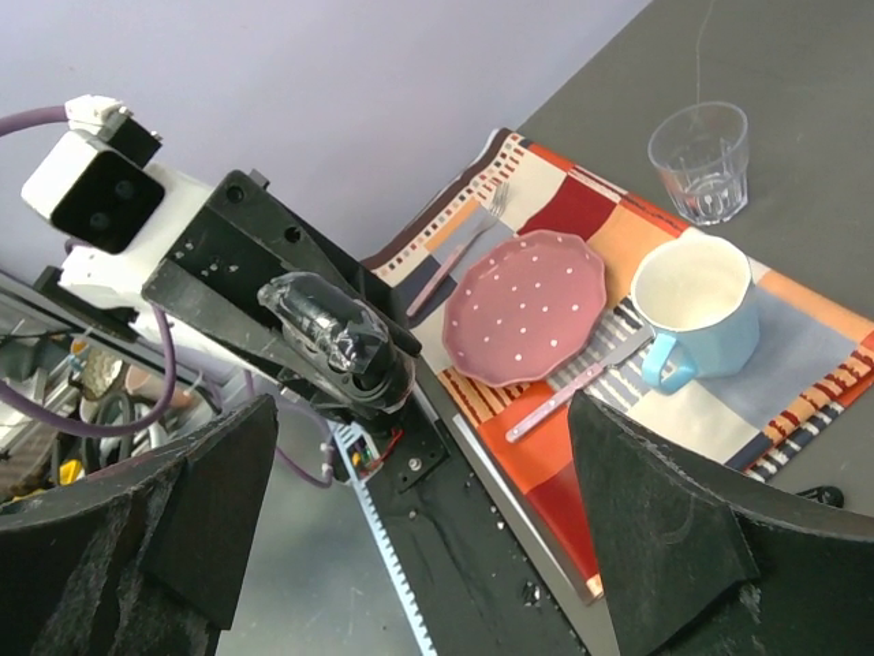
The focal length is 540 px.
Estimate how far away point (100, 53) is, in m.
0.572
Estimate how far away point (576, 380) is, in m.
0.521
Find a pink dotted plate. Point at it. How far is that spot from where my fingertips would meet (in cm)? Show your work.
Where the fingertips would meet: pixel (423, 405), depth ≈ 14.9 cm
Pink dotted plate: pixel (523, 310), depth ≈ 59.6 cm
Forward = object depth - fingertip depth = 59.6 - 14.9 = 44.7 cm
Right of the fingertips ≈ 10.0 cm
Down from the fingertips ≈ -4.4 cm
Straight-line distance = sqrt(forward^2 + right^2 + down^2) = sqrt(44.7^2 + 10.0^2 + (-4.4)^2) = 46.0 cm
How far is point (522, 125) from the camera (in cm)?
78.0
